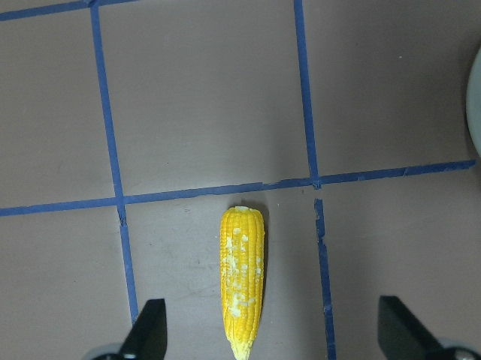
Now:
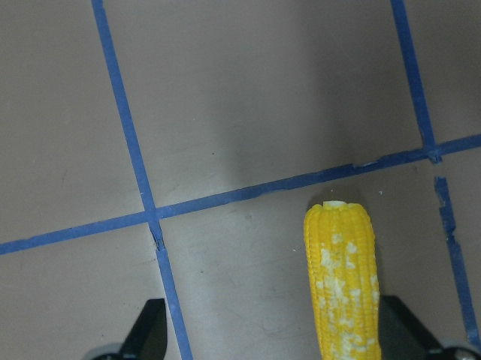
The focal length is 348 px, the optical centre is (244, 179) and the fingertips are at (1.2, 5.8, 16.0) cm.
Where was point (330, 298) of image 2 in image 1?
[228, 270]
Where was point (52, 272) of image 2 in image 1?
[43, 232]
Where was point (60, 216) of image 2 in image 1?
[54, 193]
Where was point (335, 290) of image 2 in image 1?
[232, 264]
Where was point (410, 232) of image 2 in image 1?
[294, 234]
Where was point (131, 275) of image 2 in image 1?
[100, 241]
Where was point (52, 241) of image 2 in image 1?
[45, 210]
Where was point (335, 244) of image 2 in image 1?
[235, 234]
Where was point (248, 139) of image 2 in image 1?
[193, 156]
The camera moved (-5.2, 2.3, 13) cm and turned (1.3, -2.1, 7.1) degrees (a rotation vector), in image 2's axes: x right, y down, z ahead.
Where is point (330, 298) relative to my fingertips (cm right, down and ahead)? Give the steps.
In image 1: (228, 270)
Lens distortion: small
Without the rotation = (228, 270) rotated by (-1.3, 2.1, -7.1) degrees = (253, 279)
Parallax in x = 253 - 330 = -77 px
Pixels from centre = 253 - 244 = 9 px
Depth = (focal length · move right - pixels from centre · move ahead) / parallax = (348 · (-5.2) - 9 · 13) / (-77) = (-1809.6 - 117) / (-77) = -1926.6 / (-77) = 25.0 cm
Right of the camera = (x - centre x) · depth / focal length = (330 - 244) · 25.0 / 348 = 6.2 cm
Down from the camera = (y - centre y) · depth / focal length = (298 - 179) · 25.0 / 348 = 8.5 cm
Offset = (right, down, depth) - fingertips = (6.2, 8.5, 25.0) - (1.2, 5.8, 16.0) = (5.0, 2.7, 9.0) cm
Would closing now pinch that exact spot? no
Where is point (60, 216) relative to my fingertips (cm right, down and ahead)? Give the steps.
In image 1: (54, 193)
Lens distortion: small
Without the rotation = (54, 193) rotated by (-1.3, 2.1, -7.1) degrees = (73, 223)
Parallax in x = 73 - 60 = 13 px
Pixels from centre = 73 - 244 = -171 px
Depth = (focal length · move right - pixels from centre · move ahead) / parallax = (348 · (-5.2) - (-171) · 13) / 13 = (-1809.6 - (-2223)) / 13 = 413.4 / 13 = 31.8 cm
Right of the camera = (x - centre x) · depth / focal length = (60 - 244) · 31.8 / 348 = -16.8 cm
Down from the camera = (y - centre y) · depth / focal length = (216 - 179) · 31.8 / 348 = 3.4 cm
Offset = (right, down, depth) - fingertips = (-16.8, 3.4, 31.8) - (1.2, 5.8, 16.0) = (-18.0, -2.4, 15.8) cm
Would closing now pinch that exact spot? no
